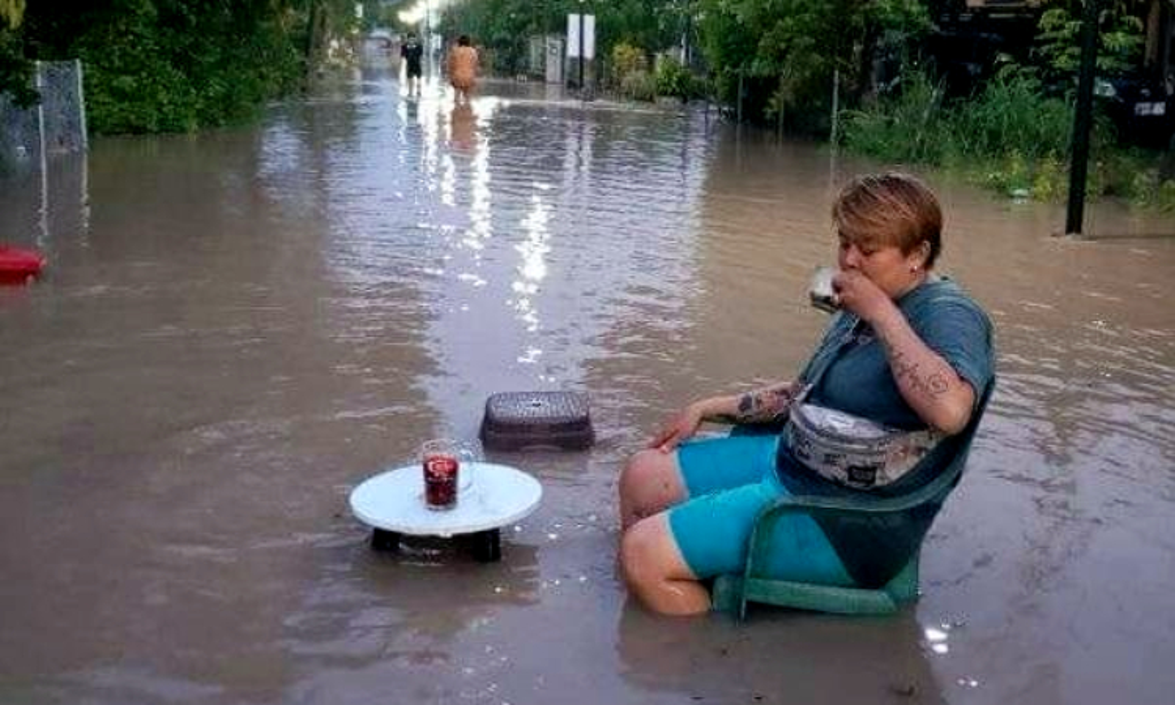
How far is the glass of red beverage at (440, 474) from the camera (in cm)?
455.5
